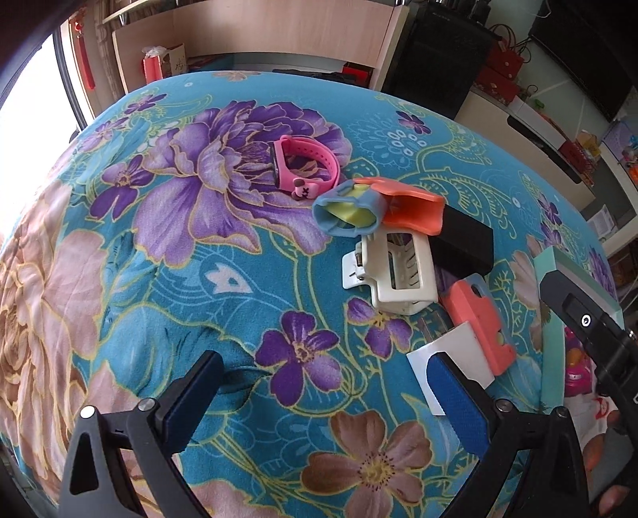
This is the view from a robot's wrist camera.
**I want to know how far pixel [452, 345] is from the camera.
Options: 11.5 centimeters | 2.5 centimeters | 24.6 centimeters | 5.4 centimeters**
11.5 centimeters

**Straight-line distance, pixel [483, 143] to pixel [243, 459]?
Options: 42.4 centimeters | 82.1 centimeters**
42.4 centimeters

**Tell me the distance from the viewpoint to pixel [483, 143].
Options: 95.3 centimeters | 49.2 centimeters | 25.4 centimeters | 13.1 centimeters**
25.4 centimeters

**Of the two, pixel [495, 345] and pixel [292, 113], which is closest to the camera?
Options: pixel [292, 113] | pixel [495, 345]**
pixel [495, 345]

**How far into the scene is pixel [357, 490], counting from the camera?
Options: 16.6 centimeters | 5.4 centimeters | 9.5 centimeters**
9.5 centimeters

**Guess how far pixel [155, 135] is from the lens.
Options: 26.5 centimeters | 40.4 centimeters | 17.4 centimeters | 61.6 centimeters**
17.4 centimeters

